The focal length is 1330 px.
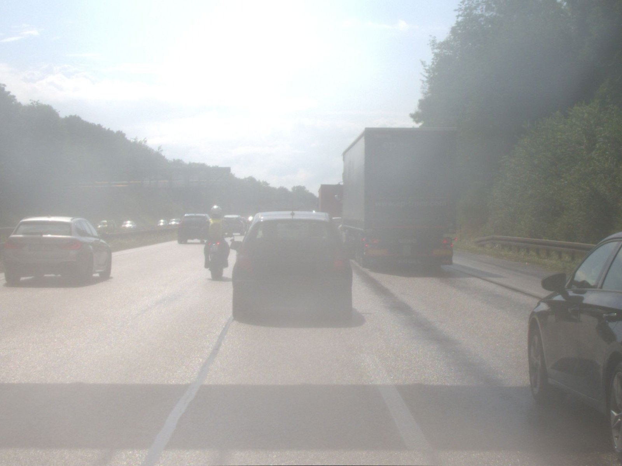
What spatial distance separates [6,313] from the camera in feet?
65.7

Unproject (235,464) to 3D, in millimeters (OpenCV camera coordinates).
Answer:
(-463, 1414, 8199)

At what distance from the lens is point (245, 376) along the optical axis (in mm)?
12613

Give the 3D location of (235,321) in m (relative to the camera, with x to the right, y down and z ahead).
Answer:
(-1.04, 1.21, 18.31)

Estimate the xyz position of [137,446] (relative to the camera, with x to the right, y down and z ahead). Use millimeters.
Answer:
(-1146, 1400, 8806)

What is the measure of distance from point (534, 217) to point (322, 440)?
5629 cm

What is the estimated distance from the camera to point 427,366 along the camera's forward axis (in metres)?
13.5

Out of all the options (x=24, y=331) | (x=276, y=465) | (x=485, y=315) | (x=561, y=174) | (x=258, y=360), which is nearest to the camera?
(x=276, y=465)

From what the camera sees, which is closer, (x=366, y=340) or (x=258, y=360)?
(x=258, y=360)

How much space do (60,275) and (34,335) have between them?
11.5 metres

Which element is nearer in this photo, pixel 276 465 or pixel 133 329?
pixel 276 465

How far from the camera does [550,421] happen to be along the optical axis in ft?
33.6

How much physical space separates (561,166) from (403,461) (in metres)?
52.8

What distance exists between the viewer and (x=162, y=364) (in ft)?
44.0

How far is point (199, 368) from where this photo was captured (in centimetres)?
1337

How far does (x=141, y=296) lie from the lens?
24884mm

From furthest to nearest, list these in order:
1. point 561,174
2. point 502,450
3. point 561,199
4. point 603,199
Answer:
point 561,174 > point 561,199 > point 603,199 > point 502,450

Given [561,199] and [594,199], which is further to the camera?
[561,199]

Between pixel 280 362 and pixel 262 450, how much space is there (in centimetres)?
524

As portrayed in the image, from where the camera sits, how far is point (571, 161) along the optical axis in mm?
59468

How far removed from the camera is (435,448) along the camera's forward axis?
28.6 feet

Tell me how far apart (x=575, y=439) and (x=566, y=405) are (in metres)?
1.40

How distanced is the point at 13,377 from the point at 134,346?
8.55 feet
